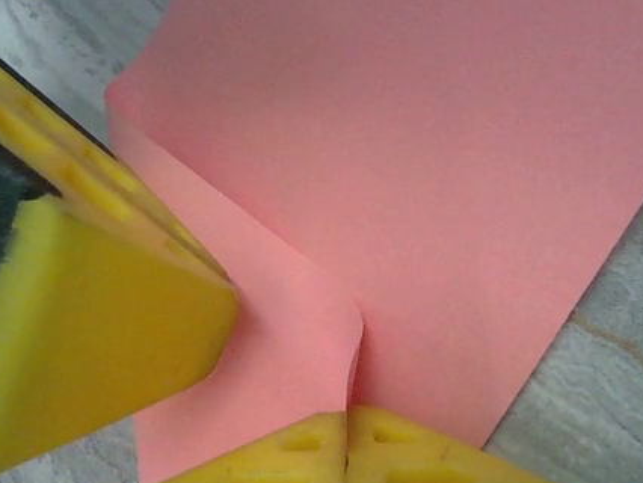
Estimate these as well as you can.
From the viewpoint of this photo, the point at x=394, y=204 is 0.09 m away.
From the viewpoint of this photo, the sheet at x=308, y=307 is 0.10 m away.
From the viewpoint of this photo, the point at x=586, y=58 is 0.08 m away.
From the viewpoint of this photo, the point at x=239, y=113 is 0.11 m away.
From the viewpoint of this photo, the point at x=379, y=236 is 0.10 m away.
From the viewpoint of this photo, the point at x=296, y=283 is 0.10 m away.
